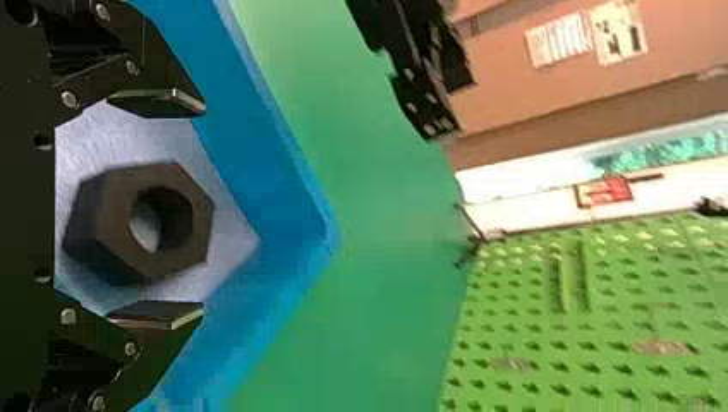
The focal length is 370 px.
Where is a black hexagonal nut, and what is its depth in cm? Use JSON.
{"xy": [102, 244], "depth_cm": 24.2}
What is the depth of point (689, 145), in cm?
305.2
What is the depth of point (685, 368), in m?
0.60
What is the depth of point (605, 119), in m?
2.08
